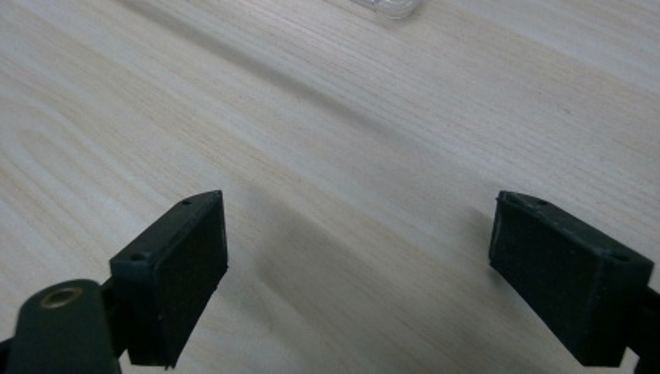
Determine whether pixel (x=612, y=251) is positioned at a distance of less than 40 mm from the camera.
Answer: no
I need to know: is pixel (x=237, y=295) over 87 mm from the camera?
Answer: yes
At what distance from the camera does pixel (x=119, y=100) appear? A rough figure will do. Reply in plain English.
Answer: That's 137 mm.
